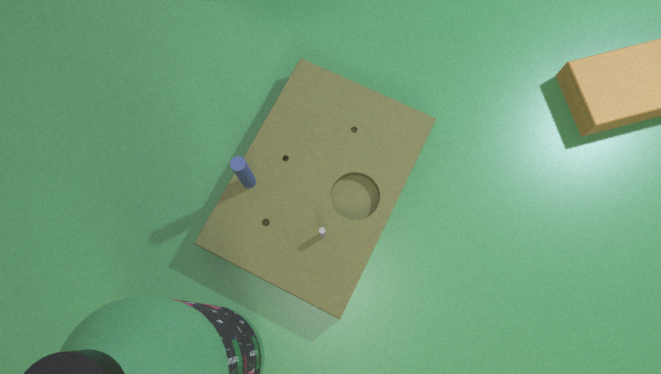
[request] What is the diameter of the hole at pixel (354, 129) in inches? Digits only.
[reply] 0.2
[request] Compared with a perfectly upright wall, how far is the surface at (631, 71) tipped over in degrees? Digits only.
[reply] 90
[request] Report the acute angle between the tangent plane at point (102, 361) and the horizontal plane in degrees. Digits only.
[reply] 90
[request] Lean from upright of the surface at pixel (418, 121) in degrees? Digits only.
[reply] 90
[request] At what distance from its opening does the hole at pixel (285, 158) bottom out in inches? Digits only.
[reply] 0.3
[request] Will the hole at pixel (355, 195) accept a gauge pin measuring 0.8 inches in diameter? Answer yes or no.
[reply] Yes
